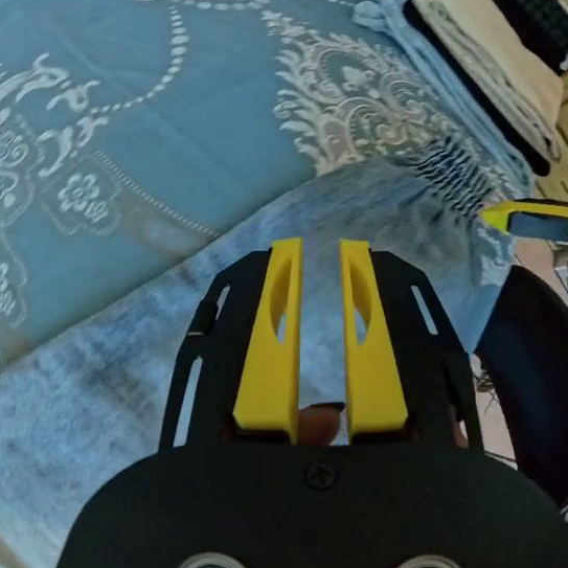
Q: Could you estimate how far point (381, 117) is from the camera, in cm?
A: 39.1
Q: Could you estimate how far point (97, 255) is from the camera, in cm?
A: 27.5
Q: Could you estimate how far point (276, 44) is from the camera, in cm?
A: 36.5
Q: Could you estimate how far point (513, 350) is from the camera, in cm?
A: 42.9
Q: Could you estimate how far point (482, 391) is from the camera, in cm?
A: 119.5
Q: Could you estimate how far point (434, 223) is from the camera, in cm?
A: 33.8
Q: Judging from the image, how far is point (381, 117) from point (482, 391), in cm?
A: 141.2
